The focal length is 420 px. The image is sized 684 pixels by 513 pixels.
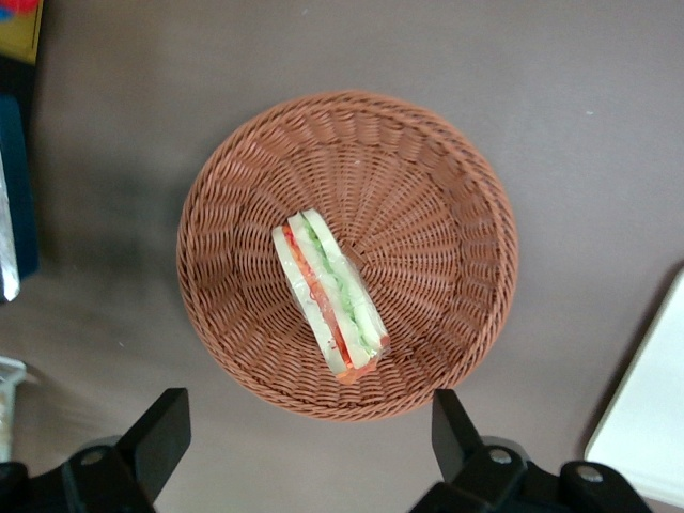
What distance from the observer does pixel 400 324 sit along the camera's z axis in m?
0.412

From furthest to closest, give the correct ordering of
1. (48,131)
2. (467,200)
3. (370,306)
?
(48,131) → (467,200) → (370,306)

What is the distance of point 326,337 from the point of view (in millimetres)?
313

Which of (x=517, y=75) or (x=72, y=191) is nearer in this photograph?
(x=517, y=75)

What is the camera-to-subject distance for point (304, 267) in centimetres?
34.7

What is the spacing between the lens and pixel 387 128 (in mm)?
341

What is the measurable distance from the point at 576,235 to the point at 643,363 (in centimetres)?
15.4

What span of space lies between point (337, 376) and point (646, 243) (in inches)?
12.73

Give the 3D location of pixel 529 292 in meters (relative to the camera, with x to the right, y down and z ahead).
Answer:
(0.183, 0.030, 0.410)

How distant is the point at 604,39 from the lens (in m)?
0.353

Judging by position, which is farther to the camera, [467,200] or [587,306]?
[587,306]

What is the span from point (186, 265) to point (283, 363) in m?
0.135

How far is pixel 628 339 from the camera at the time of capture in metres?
0.418

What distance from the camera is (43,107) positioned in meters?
0.385

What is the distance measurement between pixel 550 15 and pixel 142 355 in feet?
1.671

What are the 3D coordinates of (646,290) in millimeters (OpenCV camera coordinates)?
(296, 28, 405)

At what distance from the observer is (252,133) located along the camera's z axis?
0.329 m
